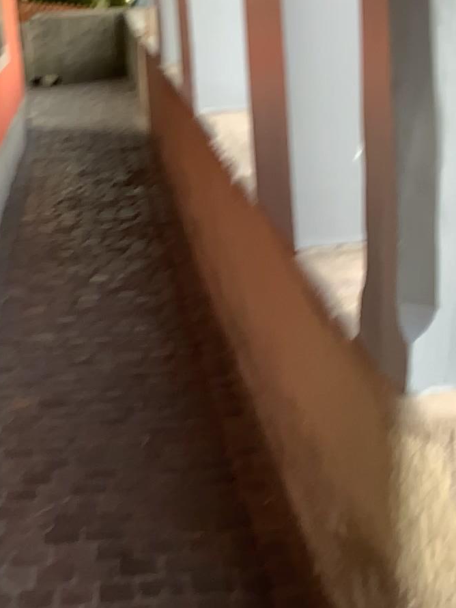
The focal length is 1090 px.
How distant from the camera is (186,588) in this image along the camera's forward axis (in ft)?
8.33

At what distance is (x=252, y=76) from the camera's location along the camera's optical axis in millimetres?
2475

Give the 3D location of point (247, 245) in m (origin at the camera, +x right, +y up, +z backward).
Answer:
(0.06, 0.17, -3.24)

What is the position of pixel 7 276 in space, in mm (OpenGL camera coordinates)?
(-1016, 127, -4938)

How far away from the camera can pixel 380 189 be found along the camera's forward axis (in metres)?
1.63

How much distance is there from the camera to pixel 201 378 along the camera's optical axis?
3706 millimetres

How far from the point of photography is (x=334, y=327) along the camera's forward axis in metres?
2.08

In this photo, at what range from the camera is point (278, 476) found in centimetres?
275

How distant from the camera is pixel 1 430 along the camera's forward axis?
3.37m

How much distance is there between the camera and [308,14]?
2372 mm

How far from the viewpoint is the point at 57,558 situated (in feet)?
8.76

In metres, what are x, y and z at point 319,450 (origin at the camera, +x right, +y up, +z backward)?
(0.19, -0.30, -2.26)
